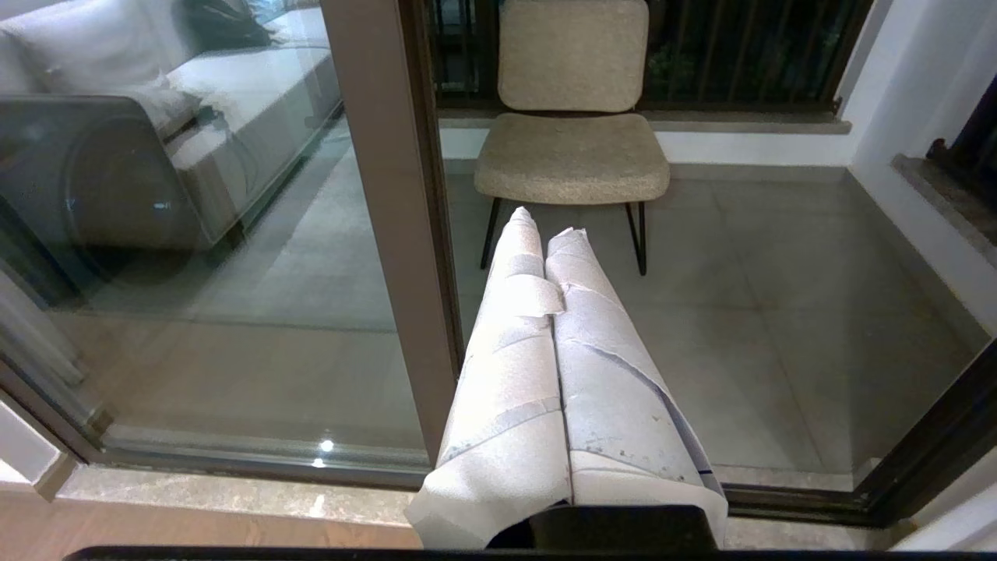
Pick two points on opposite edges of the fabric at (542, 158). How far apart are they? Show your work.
True size ~ 58.6 cm
Edges: (477, 158), (665, 158)
Apparent size = 665 - 477 = 188 px
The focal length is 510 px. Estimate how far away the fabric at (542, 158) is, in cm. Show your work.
Distance from the camera = focal length * true size / apparent size = 510 * 58.6 / 188 = 159.0 cm
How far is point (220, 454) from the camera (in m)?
1.151
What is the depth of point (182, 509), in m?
1.114
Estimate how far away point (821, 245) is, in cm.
177.6
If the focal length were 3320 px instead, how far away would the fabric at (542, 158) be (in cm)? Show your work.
Distance from the camera = focal length * true size / apparent size = 3320 * 58.6 / 188 = 1034.9 cm
